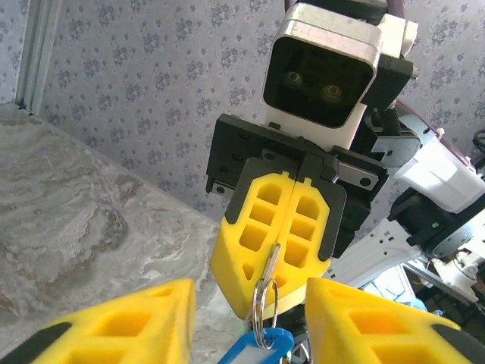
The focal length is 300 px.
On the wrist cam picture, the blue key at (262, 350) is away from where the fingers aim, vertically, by four centimetres down.
